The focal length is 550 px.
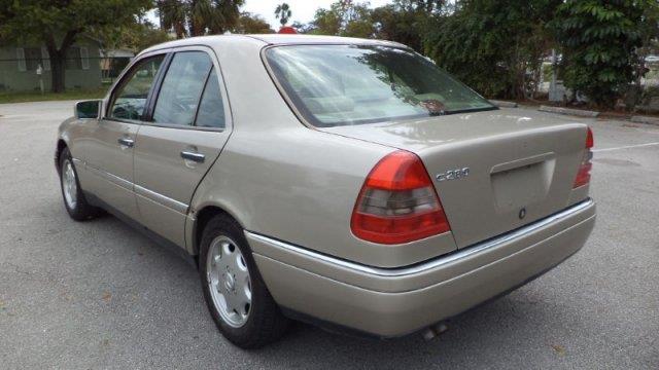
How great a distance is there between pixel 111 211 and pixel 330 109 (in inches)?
94.1

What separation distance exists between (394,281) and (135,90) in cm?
273

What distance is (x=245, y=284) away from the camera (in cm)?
285

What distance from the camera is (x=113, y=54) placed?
4662 centimetres

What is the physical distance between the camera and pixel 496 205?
2.49m

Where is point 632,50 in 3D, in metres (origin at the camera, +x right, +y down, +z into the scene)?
(7.63, -3.38, 13.96)

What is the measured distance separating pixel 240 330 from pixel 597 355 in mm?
1858

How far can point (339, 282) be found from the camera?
89.3 inches

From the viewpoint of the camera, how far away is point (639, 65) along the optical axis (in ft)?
45.5

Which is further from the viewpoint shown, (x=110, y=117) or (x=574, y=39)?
(x=574, y=39)

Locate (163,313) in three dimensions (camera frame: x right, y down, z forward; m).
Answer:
(-1.02, 0.79, 3.39)

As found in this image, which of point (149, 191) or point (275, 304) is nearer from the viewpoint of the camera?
point (275, 304)

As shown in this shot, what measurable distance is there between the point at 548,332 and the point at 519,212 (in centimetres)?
93

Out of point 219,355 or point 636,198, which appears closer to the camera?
point 219,355

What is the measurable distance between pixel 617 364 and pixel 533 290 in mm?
900

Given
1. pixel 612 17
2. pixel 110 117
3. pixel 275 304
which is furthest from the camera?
pixel 612 17

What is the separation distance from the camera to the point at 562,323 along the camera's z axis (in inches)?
127

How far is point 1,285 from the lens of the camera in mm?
3840

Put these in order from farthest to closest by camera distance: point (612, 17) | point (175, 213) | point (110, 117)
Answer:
point (612, 17), point (110, 117), point (175, 213)

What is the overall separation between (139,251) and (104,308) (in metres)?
1.05

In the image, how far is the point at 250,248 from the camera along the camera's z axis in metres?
2.65

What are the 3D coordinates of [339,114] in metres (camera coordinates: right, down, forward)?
(0.05, -0.35, 2.75)

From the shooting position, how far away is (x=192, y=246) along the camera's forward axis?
3219 millimetres
